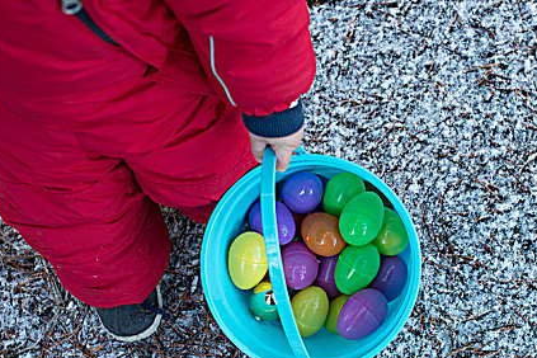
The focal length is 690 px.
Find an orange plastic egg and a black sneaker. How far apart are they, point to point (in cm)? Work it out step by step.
Orange plastic egg: at (323, 234), depth ≈ 70.0 cm
Black sneaker: at (133, 319), depth ≈ 74.7 cm
Gap in the image plane ≈ 22.4 cm
Depth gap = 74.7 − 70.0 = 4.7 cm
Distance = √(gap in the image plane² + depth gap²) = √(22.4² + 4.7²) = 22.9 cm
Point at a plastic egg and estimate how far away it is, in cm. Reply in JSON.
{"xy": [246, 260], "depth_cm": 69.0}
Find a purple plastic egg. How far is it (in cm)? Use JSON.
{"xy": [362, 314], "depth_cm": 66.9}
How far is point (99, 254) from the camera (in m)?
0.662
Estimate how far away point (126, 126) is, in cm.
55.7
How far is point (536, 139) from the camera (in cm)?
80.7
